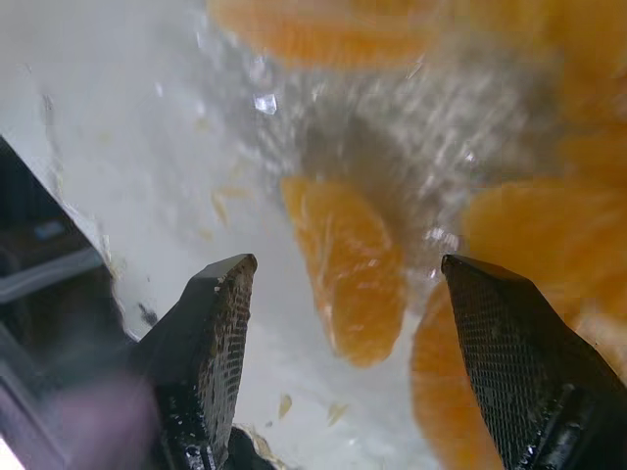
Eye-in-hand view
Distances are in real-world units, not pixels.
How far does the point at 411,70 sit from the point at 542,197? Reply in plain English. Close to 44 millimetres.
What is the depth value of the point at 511,262? Reply in plain English. It's about 88 millimetres away.
camera to the point at 411,70 longer than camera to the point at 494,372? Yes
